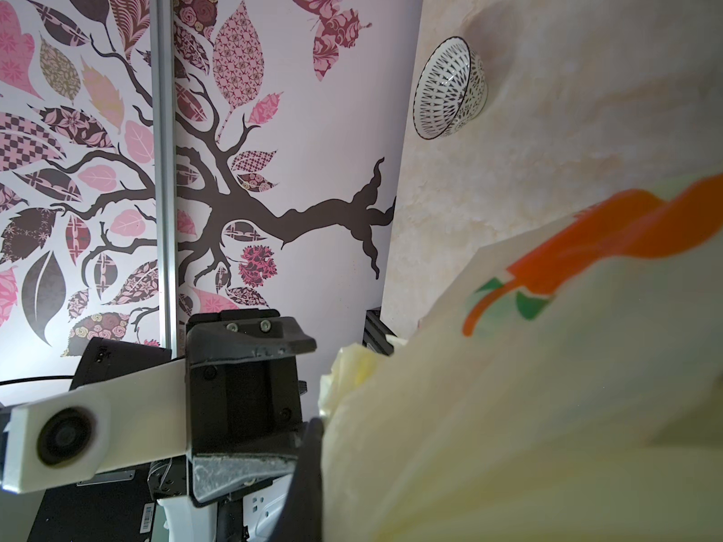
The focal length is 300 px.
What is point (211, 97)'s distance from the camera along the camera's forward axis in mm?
502

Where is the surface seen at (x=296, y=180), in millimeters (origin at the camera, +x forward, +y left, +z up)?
(599, 135, 171)

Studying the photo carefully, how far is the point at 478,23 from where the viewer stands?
43.2 cm

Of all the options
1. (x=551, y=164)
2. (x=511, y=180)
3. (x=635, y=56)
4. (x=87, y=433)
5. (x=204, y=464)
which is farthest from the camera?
(x=511, y=180)

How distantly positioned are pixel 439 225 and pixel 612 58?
0.253 meters

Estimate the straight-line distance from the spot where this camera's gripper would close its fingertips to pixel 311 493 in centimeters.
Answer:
3.1

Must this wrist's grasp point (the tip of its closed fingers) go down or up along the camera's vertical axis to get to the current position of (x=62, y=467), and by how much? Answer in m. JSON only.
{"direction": "down", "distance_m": 0.027}

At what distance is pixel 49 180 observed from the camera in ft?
1.438

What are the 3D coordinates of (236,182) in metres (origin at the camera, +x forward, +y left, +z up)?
(0.556, 0.243, 0.160)

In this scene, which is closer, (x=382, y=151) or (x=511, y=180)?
(x=511, y=180)

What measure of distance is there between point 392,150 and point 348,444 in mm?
649

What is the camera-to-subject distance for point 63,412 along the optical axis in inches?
4.55

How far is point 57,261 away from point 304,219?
449 mm

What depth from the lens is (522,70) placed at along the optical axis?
37.0cm

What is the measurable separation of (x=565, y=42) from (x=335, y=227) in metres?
0.441

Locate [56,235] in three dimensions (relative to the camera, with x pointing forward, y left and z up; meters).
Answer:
(0.461, 0.528, 0.056)

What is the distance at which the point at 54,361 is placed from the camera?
0.509 metres

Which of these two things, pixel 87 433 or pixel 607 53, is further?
pixel 607 53

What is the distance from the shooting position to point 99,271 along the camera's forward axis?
1.642 feet

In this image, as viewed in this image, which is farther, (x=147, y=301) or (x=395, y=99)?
(x=395, y=99)

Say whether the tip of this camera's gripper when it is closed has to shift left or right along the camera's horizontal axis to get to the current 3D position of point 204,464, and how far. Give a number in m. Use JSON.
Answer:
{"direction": "left", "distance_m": 0.070}

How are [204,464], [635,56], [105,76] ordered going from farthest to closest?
[105,76]
[635,56]
[204,464]

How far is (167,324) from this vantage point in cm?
54.5

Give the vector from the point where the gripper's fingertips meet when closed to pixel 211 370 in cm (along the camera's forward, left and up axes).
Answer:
(7.0, 7.5, -0.6)

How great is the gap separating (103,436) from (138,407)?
0.025 meters

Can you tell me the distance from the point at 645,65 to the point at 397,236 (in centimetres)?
39.1

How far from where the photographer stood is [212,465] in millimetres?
152
